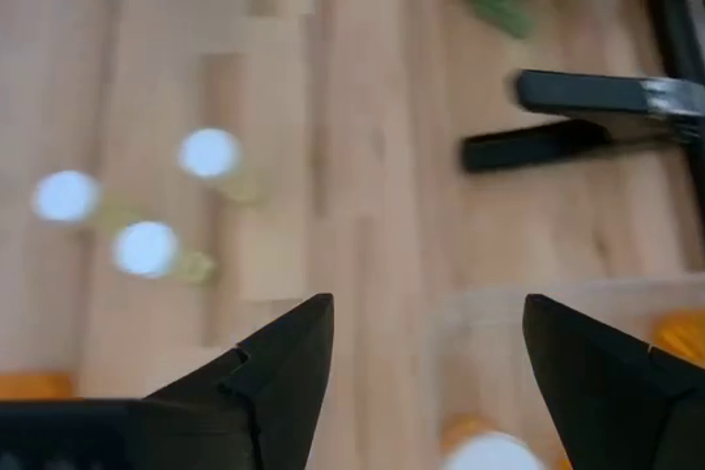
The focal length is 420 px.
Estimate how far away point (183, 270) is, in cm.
24.1
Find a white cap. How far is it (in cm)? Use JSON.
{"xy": [67, 195], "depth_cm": 20.8}
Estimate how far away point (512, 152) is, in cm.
27.0
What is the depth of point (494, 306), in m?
0.257
